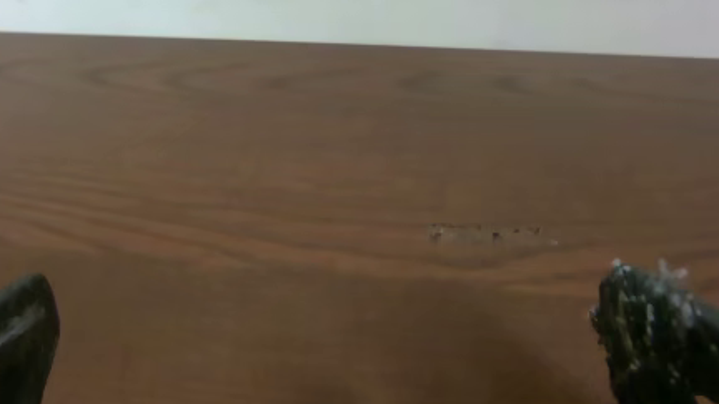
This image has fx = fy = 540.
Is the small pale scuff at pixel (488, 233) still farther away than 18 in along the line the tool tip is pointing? no
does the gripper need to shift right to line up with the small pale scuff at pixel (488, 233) yes
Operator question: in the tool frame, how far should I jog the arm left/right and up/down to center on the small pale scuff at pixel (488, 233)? right: 4.3 in / down: 5.1 in
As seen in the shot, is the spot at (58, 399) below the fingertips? yes
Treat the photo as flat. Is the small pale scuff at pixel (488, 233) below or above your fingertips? above
